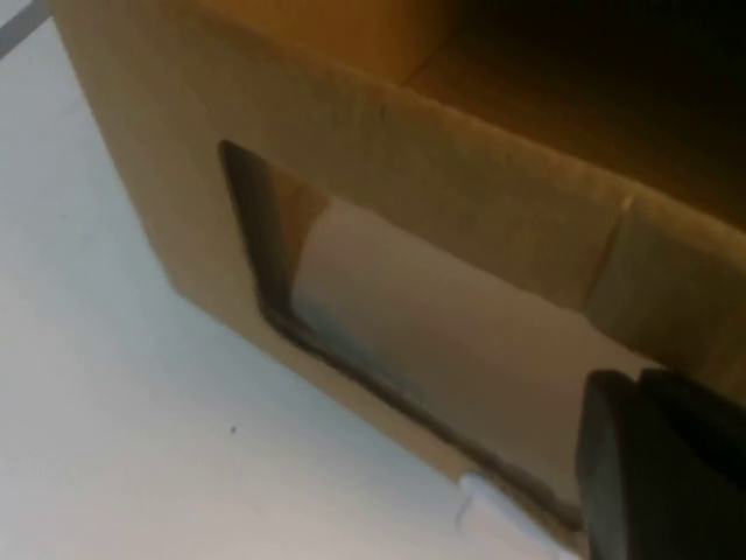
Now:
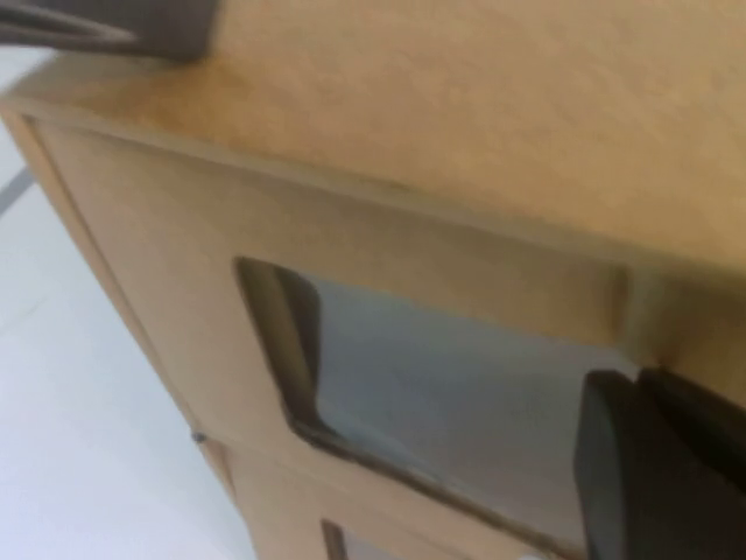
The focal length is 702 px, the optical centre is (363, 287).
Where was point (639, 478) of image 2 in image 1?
on the gripper
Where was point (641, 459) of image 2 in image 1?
on the gripper
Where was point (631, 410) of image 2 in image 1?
on the gripper
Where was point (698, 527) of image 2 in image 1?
on the gripper
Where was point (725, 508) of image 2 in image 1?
on the gripper
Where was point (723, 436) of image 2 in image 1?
on the gripper
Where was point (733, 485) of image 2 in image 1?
on the gripper
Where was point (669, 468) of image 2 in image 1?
on the gripper
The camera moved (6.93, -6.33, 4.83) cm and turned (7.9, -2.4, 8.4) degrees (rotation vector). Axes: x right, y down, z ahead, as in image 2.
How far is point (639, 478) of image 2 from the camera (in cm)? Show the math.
Same point in image 1: it moves with the camera, so can't triangulate
Depth by eye ≈ 7.0 cm
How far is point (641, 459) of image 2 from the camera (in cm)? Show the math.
Same point in image 1: it moves with the camera, so can't triangulate
Depth by eye ≈ 7.6 cm
